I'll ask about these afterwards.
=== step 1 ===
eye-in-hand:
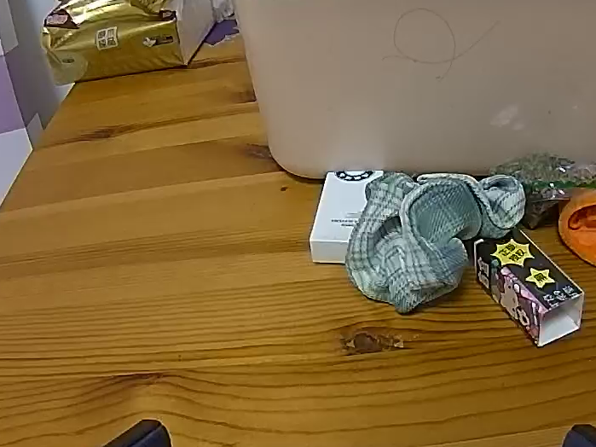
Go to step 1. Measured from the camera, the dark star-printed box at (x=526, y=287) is 266mm away.
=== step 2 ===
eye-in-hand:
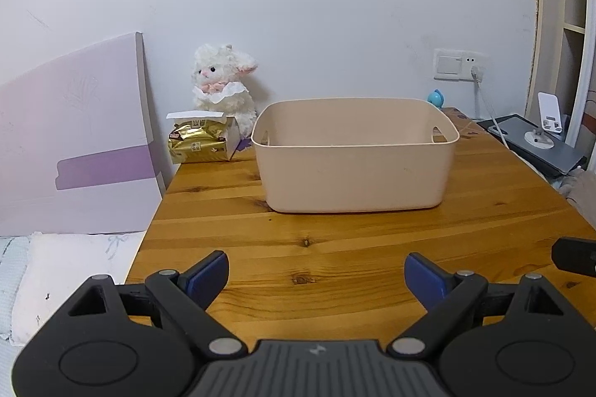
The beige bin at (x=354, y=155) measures 267mm across.
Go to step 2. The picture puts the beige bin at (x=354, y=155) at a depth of 388mm.
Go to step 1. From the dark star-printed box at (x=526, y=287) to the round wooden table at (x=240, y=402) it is 131mm.
